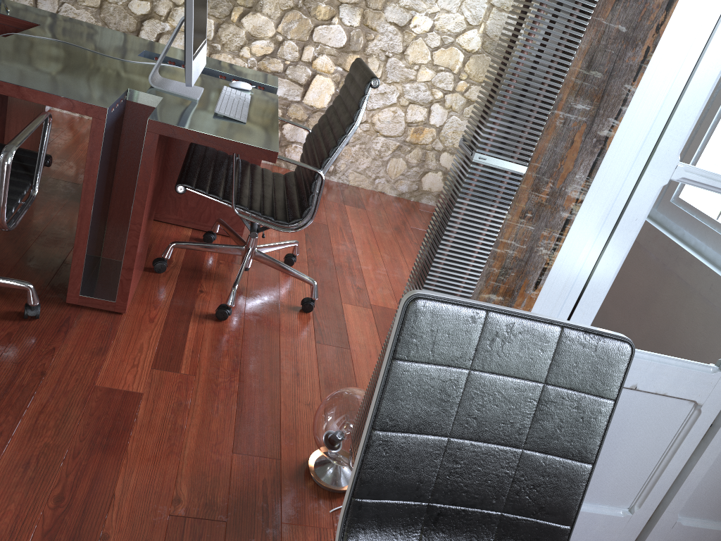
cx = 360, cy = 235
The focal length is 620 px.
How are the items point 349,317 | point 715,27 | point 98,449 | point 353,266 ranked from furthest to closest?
point 353,266 > point 349,317 > point 98,449 > point 715,27

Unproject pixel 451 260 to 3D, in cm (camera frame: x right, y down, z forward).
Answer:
(19, 5, 131)

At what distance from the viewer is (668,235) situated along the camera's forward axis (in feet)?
4.51

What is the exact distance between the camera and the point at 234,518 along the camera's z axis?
1.61m

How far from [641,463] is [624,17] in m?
1.17

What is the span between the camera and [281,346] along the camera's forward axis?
2365 millimetres

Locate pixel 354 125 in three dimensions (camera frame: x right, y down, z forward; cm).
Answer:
(-2, -40, 227)

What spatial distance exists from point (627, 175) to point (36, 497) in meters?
1.54

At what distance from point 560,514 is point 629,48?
0.86 metres

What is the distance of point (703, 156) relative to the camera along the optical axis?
1.30m

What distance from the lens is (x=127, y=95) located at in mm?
2205

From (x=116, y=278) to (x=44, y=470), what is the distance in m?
0.90

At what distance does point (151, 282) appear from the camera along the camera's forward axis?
8.16ft

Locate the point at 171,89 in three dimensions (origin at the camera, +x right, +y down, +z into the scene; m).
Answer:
(-0.71, -0.55, 2.34)

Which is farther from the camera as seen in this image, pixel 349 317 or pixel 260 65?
pixel 260 65

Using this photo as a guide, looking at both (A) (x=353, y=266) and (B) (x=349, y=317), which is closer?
(B) (x=349, y=317)

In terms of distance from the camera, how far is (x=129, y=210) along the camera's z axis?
2389mm

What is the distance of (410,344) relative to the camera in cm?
99

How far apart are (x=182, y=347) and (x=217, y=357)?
128 mm

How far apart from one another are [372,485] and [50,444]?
3.44 ft

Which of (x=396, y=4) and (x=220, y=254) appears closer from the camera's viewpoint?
(x=220, y=254)

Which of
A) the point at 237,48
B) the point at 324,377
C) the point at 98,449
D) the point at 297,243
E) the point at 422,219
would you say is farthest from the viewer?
the point at 422,219

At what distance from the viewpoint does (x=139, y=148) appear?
7.53ft
